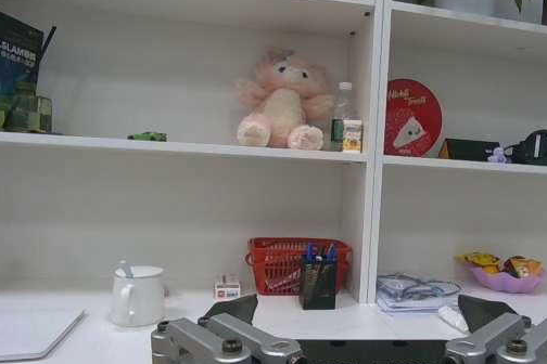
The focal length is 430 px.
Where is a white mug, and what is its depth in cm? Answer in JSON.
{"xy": [138, 296], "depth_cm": 76.4}
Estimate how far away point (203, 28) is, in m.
1.085
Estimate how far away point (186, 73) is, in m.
1.087
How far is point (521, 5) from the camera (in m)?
1.158
